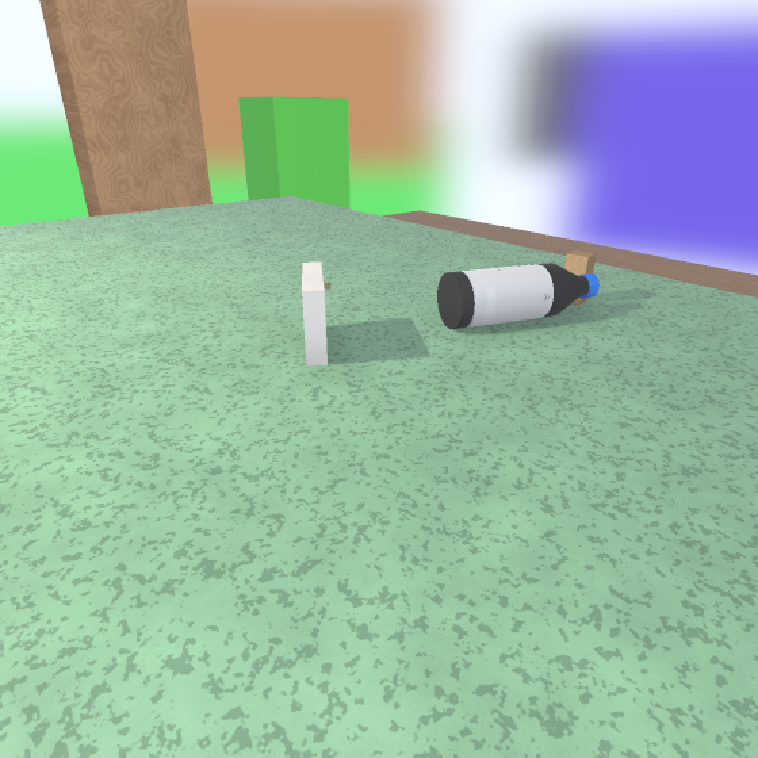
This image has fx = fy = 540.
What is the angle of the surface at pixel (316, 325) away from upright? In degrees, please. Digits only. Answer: 0
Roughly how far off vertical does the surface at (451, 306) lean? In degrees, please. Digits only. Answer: 0
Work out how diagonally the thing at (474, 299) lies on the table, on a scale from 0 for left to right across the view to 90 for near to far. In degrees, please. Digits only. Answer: 20
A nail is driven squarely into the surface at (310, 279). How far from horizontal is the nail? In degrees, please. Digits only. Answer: 90
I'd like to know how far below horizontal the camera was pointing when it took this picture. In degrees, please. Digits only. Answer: 27
